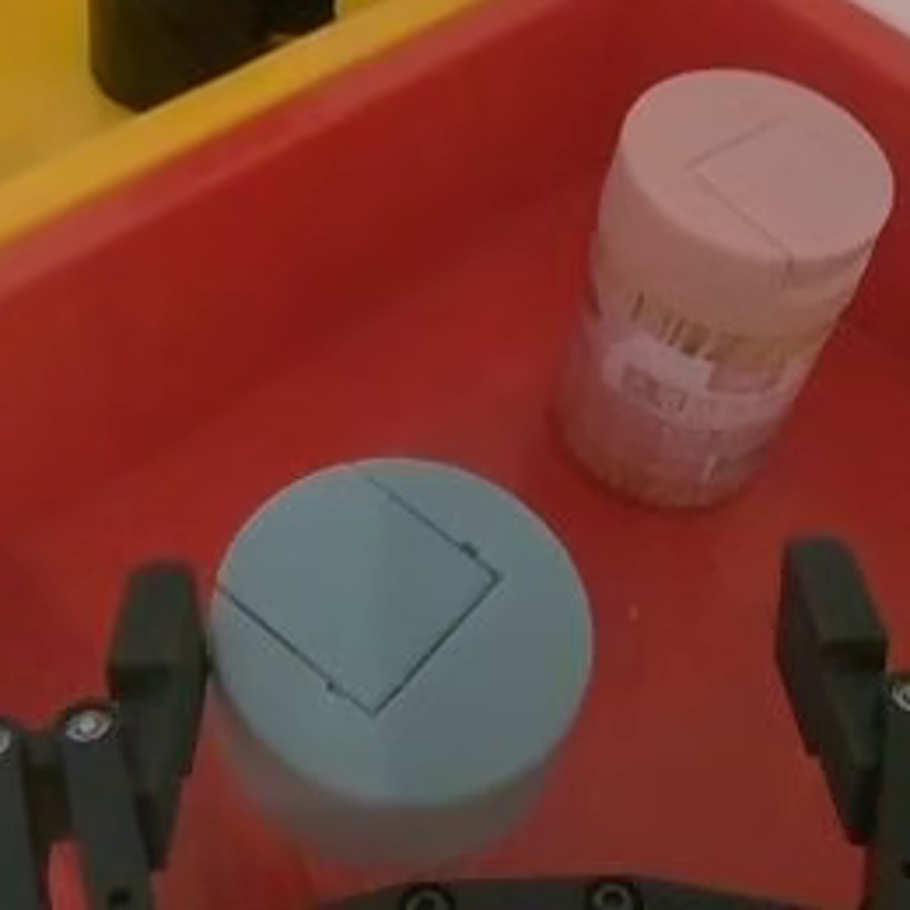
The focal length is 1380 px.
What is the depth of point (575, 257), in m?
0.33
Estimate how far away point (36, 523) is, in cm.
26.3
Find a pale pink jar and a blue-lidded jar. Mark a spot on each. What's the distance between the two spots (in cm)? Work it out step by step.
Pale pink jar: at (726, 288), depth ≈ 23.4 cm
Blue-lidded jar: at (379, 642), depth ≈ 17.0 cm
Difference across the image ≈ 7.1 cm
Depth difference = 23.4 - 17.0 = 6.4 cm
Straight-line distance = √(difference across the image² + depth difference²) = √(7.1² + 6.4²) = 9.6 cm
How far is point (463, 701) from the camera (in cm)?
16.6
